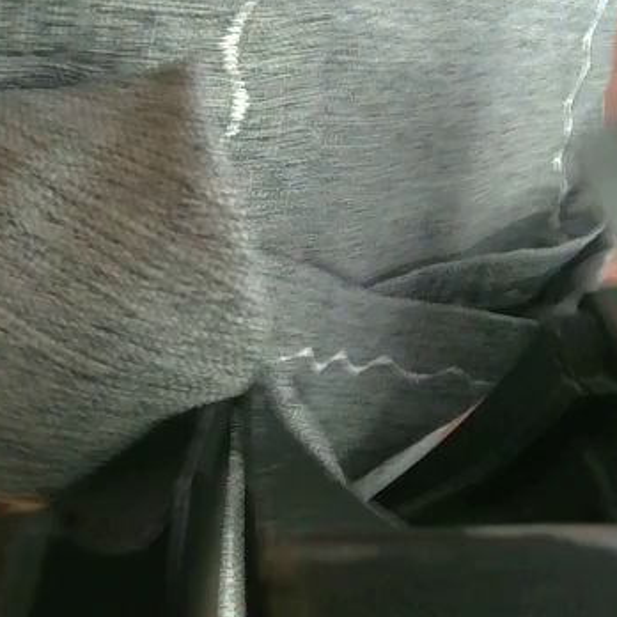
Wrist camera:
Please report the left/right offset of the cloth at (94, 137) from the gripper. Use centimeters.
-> 1.7 centimetres left
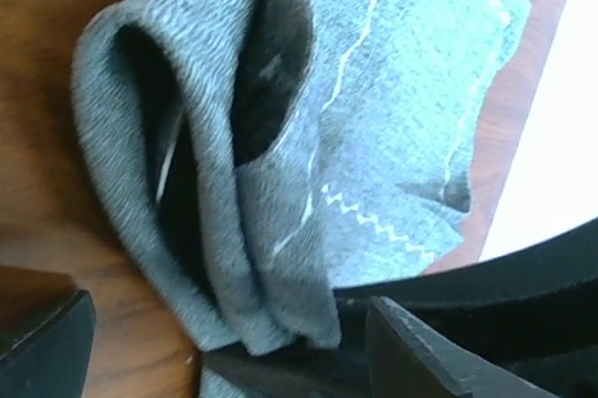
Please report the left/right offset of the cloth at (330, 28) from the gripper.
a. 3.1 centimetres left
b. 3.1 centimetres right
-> b.
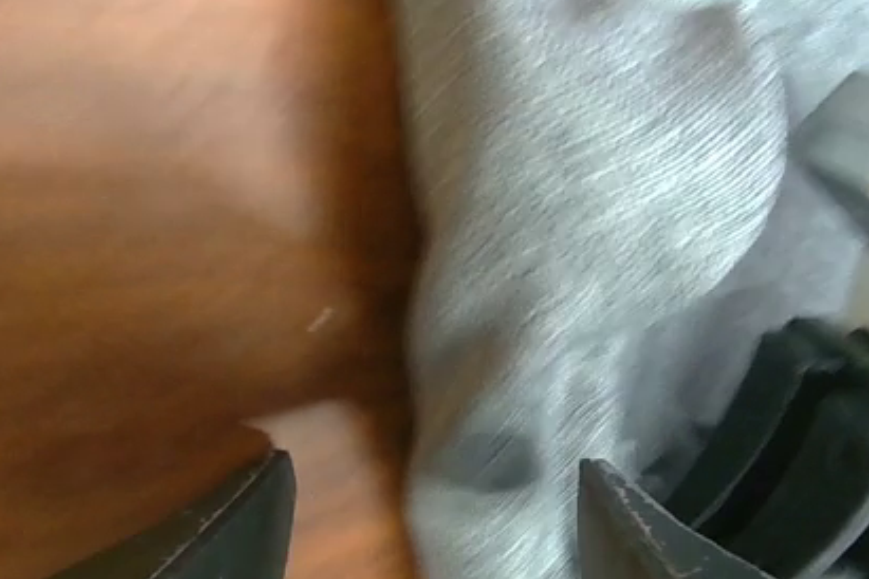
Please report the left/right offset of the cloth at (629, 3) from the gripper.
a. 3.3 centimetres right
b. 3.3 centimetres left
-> a.
